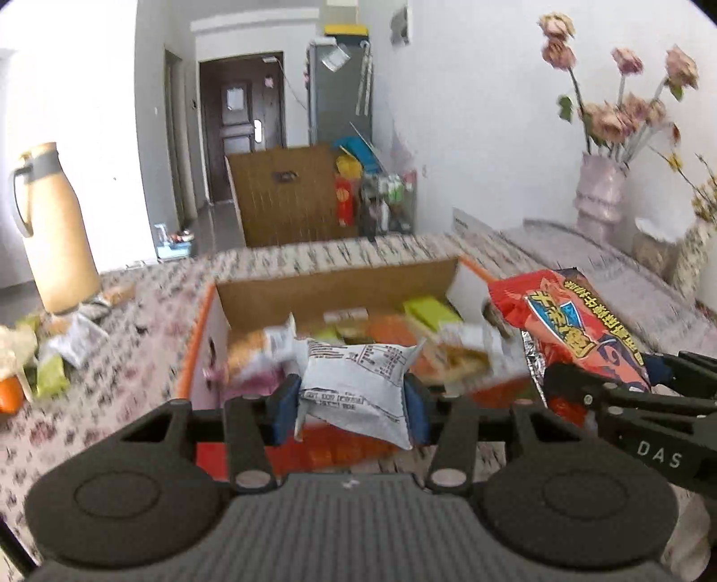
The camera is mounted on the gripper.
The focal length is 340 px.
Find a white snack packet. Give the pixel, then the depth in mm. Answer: x=359, y=387, 140 mm
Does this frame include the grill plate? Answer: No.
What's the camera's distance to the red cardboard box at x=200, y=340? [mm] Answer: 285 mm.
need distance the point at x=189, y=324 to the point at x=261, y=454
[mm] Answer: 408 mm.
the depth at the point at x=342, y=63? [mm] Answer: 2434 mm.
